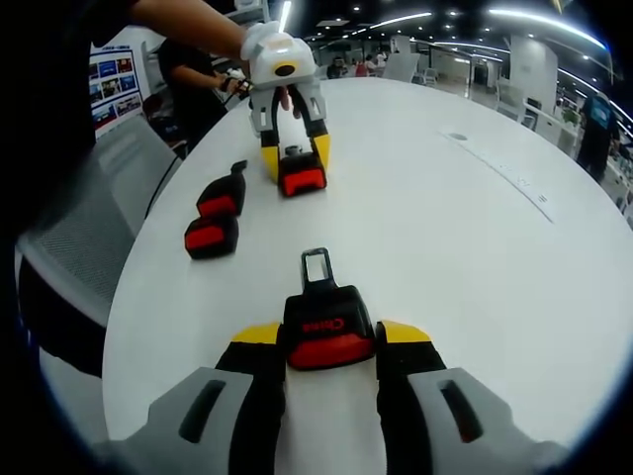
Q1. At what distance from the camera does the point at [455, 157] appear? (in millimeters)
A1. 267 mm

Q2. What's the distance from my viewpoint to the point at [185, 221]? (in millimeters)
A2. 243 mm

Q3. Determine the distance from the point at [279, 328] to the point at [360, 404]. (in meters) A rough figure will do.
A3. 0.07 m

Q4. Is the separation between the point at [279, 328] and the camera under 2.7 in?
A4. Nope

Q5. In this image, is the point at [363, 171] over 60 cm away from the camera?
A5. Nope

